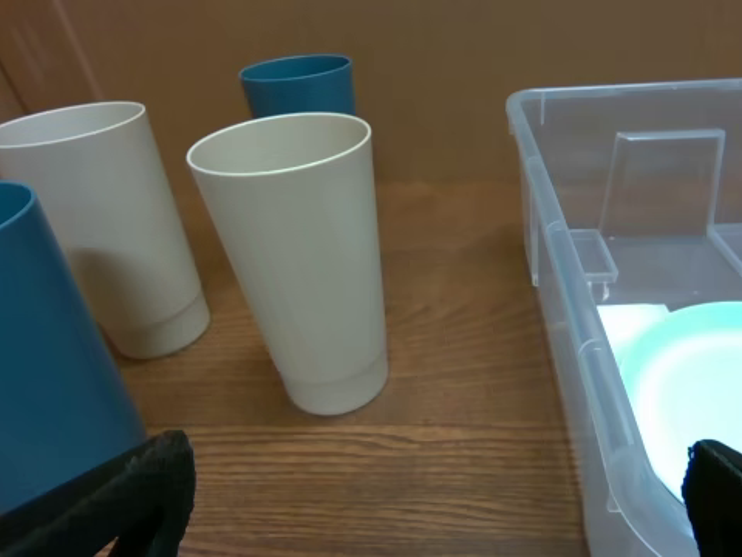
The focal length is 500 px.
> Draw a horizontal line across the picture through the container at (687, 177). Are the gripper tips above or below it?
Below
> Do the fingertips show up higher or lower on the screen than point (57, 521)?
Higher
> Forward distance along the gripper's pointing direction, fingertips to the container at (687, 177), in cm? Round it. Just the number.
36
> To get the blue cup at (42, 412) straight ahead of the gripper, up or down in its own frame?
down
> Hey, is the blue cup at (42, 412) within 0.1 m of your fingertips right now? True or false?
False
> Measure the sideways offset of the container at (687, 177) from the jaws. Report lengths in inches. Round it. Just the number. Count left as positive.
-8
